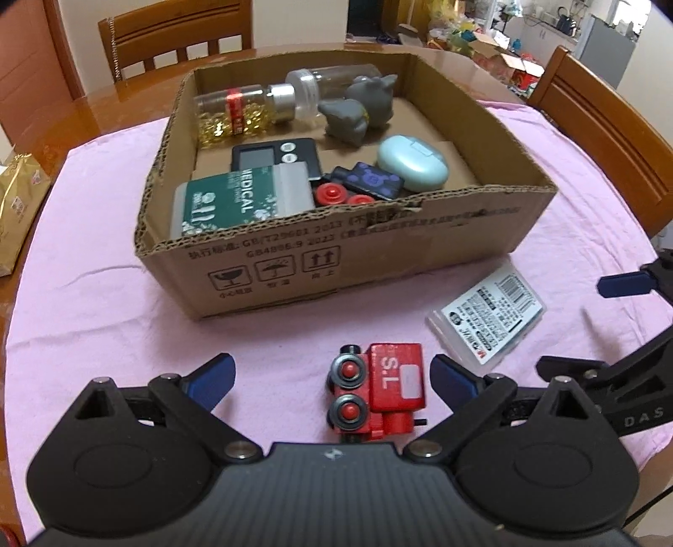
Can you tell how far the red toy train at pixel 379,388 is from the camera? 14.5 centimeters.
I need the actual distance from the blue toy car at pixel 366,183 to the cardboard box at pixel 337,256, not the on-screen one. 6.2 centimeters.
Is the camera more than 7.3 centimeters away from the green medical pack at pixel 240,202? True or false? True.
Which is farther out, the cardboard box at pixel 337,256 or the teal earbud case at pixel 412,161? The teal earbud case.
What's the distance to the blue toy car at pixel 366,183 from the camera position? 19.5 centimeters.
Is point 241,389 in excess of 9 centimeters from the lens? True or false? True.
